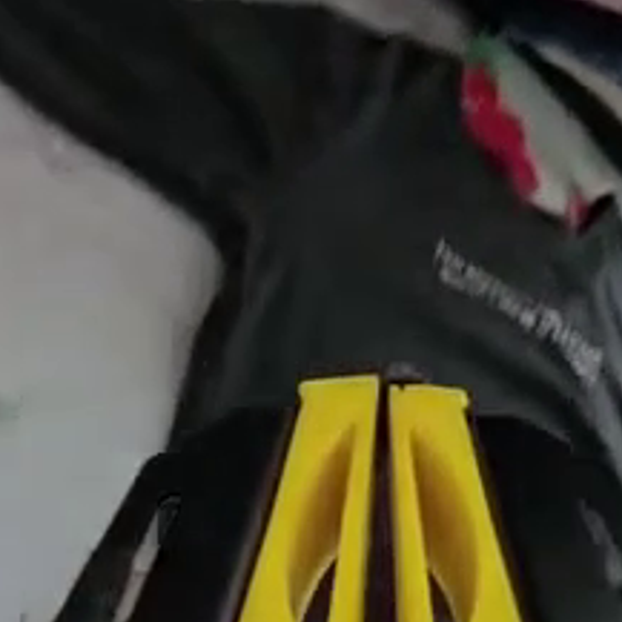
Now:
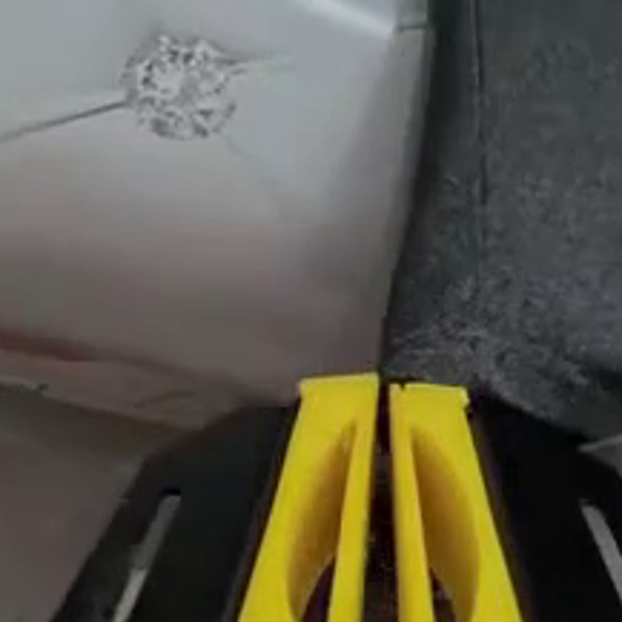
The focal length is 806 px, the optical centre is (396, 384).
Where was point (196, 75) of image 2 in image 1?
out of view
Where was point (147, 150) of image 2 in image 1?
out of view
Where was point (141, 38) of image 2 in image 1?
out of view
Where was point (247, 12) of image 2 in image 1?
out of view
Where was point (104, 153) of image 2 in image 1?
out of view
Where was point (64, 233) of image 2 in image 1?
out of view
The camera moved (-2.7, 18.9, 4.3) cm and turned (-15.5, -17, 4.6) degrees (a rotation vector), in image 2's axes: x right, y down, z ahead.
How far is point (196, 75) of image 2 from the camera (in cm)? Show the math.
Same point in image 1: out of view, so can't triangulate
Depth ≈ 24.9 cm
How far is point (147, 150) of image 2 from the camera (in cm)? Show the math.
Same point in image 1: out of view, so can't triangulate
Depth ≈ 24.0 cm
